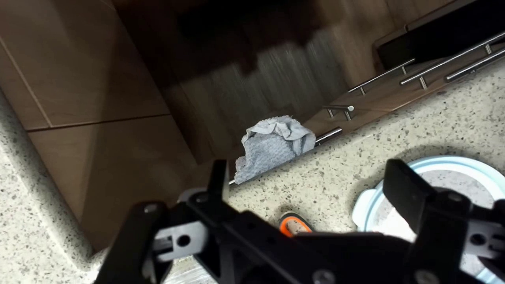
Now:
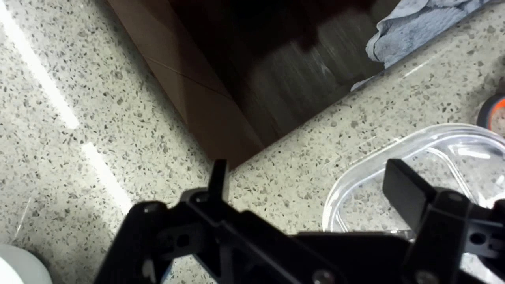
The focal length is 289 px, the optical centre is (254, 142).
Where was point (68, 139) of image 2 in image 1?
out of view
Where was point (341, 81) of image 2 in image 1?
[273, 107]
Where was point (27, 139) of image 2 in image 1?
out of view
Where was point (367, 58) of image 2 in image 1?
[298, 91]
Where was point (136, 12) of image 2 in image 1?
[59, 65]
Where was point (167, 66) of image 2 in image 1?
[81, 123]
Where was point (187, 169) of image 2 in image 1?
[64, 251]
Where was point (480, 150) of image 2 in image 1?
hidden
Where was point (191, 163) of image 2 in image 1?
[67, 247]
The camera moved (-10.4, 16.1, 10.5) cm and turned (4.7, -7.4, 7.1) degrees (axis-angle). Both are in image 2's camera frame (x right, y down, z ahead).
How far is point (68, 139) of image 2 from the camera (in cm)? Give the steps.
In image 1: out of view, so can't triangulate
Depth ≈ 26.5 cm
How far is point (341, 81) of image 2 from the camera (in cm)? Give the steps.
In image 1: (273, 107)
Lens distortion: small
Corrected for the turn = (273, 107) rotated by (-4.7, 7.4, -7.1) degrees = (308, 126)
Parallax in y = 126 - 81 = 45 px
Pixels from centre = 126 - 142 = -16 px
Depth = (focal length · move down - pixels from centre · move ahead) / parallax = (289 · 16.1 - (-16) · 10.5) / 45 = (4652.9 - (-168)) / 45 = 4820.9 / 45 = 107.1 cm
